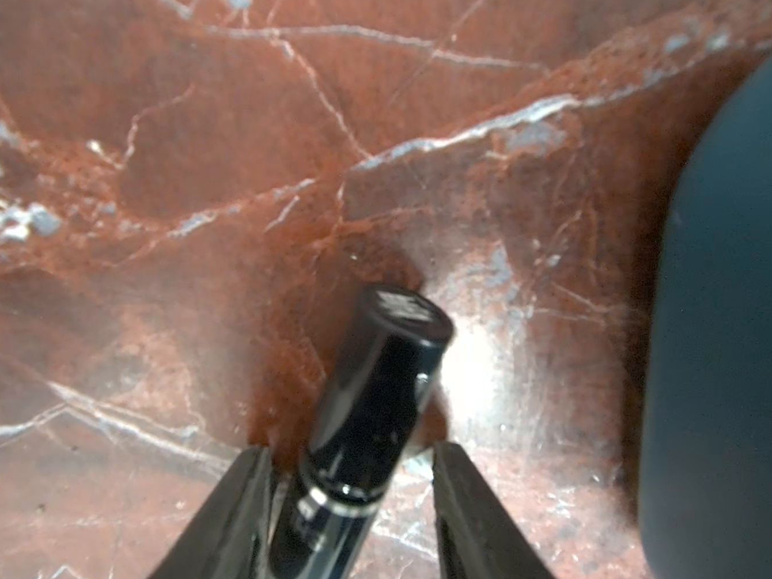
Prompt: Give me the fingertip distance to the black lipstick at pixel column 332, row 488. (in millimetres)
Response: 18

